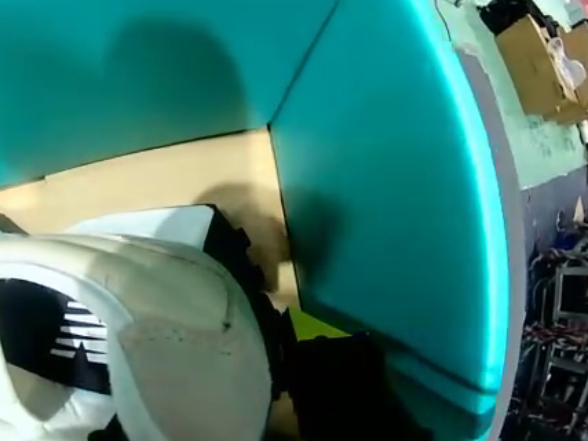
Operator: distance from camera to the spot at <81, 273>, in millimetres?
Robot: 58
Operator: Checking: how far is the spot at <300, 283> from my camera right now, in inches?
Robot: 6.6
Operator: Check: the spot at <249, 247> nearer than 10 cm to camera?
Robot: No.
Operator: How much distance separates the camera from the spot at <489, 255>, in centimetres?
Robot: 4.6
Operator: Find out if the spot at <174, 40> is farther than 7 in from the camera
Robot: No.
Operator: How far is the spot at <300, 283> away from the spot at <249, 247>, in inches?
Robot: 1.4
